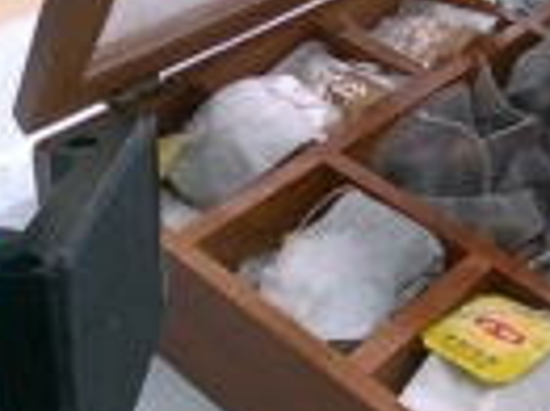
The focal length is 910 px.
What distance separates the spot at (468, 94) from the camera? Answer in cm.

32.7 cm, roughly.

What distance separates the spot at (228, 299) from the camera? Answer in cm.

24.5 cm, roughly.

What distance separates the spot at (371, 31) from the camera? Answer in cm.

38.6 cm, roughly.

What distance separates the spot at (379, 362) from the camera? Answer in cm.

23.1 cm, roughly.

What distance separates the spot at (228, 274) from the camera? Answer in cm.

25.0 cm, roughly.

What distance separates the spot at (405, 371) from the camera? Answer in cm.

23.9 cm, roughly.

